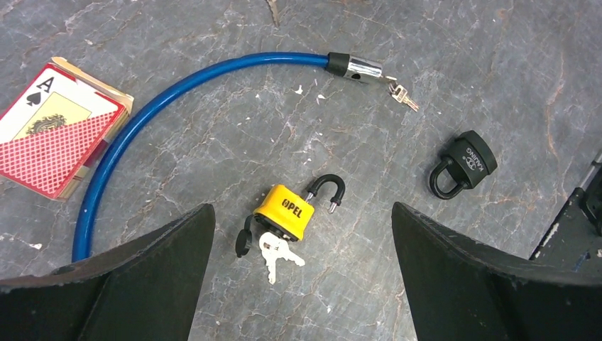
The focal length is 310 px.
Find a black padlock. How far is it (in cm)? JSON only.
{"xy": [461, 163], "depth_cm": 35.4}
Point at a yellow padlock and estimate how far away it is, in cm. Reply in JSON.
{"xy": [284, 212], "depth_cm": 27.7}
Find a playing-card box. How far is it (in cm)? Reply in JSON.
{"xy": [60, 131], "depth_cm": 23.9}
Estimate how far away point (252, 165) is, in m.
0.303
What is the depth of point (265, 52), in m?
0.315
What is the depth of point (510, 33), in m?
0.451
